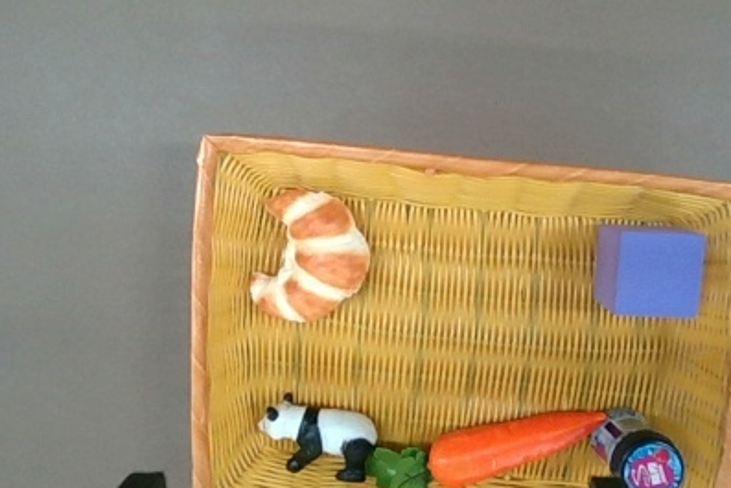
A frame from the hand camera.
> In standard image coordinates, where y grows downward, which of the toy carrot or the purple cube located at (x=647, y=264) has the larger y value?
the toy carrot
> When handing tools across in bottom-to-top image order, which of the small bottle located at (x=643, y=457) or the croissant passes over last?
the croissant
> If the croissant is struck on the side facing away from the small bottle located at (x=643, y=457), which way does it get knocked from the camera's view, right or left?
right
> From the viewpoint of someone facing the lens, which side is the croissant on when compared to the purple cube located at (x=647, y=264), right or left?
right
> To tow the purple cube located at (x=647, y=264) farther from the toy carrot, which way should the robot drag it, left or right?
right
